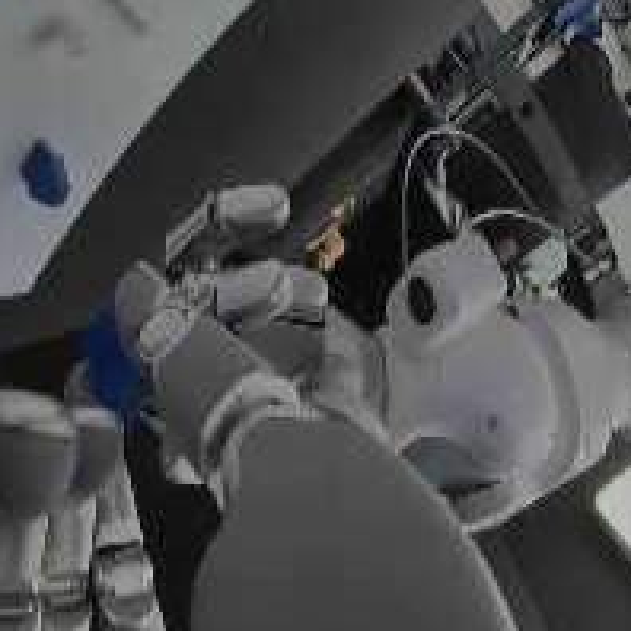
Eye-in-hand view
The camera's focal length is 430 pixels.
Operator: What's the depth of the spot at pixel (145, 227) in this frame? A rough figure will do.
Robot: about 37 centimeters
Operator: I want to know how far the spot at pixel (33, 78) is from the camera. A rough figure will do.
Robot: about 15 centimeters
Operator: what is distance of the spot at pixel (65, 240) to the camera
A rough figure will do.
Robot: about 27 centimeters
